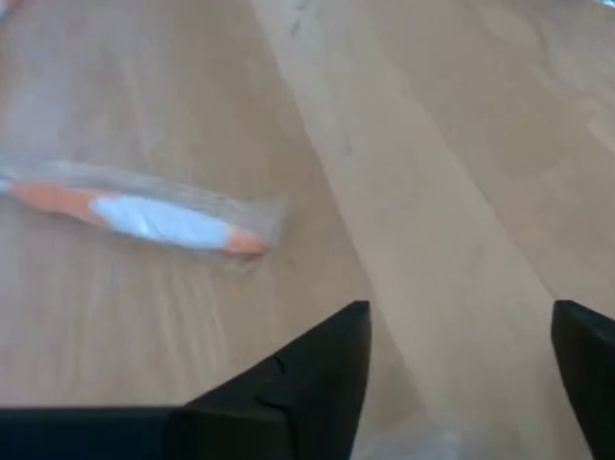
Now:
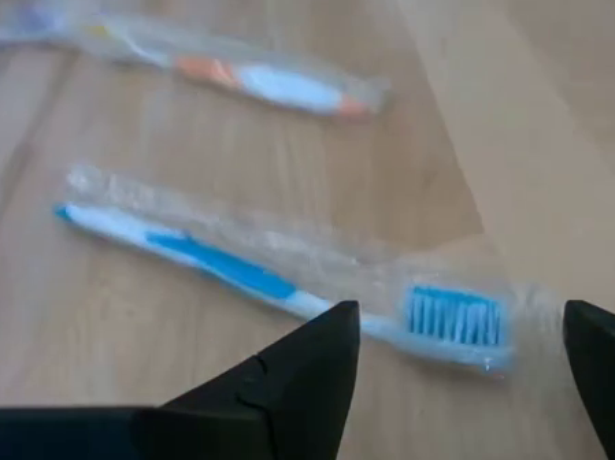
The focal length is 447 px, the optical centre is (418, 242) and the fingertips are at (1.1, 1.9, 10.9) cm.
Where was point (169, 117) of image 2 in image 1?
[16, 263]
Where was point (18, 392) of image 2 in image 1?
out of view
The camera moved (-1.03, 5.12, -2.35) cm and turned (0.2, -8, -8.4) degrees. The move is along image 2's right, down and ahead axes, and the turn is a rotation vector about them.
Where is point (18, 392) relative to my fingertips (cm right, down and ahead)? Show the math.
Same point in image 1: out of view, so can't triangulate
Depth by eye ≈ 14.1 cm
Right of the camera ≈ -12.8 cm
Down from the camera ≈ 4.8 cm
From the fingertips = (right, down, depth) - fingertips = (-12.8, 4.8, 14.1) - (1.1, 1.9, 10.9) = (-13.9, 2.9, 3.2) cm
Between the fingers? no
